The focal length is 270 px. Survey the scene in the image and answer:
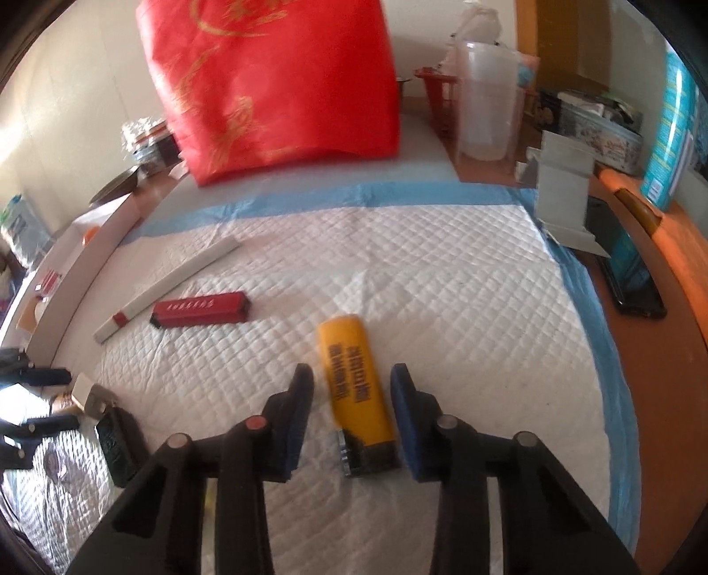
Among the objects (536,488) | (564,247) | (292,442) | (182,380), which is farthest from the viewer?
(564,247)

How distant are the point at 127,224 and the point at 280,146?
243 millimetres

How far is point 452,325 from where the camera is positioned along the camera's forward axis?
138 mm

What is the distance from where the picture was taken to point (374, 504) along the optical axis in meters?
0.088

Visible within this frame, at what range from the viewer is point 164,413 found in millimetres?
120

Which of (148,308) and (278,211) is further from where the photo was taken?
(278,211)

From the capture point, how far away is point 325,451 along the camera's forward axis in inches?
4.14

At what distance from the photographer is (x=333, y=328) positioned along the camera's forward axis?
0.133m

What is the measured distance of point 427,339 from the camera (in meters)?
0.134

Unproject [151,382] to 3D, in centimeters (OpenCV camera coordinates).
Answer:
(-12.7, 5.4, 13.3)

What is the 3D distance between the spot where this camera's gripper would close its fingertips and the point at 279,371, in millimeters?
38

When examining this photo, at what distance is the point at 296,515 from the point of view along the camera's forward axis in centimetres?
8.7

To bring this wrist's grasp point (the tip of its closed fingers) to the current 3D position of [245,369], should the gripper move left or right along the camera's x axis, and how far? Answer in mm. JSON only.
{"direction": "left", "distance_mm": 58}

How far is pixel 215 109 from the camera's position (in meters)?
0.208

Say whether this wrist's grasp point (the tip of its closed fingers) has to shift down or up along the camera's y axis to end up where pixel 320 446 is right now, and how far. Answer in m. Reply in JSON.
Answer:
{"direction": "down", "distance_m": 0.029}

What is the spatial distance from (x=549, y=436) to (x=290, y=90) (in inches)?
12.51

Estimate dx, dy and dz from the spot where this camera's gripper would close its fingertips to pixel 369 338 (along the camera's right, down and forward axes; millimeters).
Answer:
(8, -16, 10)

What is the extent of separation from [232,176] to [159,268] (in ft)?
0.506

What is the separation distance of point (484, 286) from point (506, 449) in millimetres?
106

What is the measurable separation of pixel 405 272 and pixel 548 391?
10.9 cm

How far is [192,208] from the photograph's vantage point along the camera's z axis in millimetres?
270

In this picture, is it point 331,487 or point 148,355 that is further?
point 148,355

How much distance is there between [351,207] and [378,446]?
179mm

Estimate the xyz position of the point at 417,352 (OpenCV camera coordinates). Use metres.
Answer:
(0.033, 0.027, 0.130)

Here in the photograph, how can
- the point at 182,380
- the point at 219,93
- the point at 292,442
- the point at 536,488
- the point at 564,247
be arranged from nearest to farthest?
the point at 536,488 → the point at 292,442 → the point at 182,380 → the point at 564,247 → the point at 219,93

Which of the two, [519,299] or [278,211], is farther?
[278,211]

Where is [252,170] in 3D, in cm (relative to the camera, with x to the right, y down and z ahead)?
(-12.6, -16.0, 30.3)
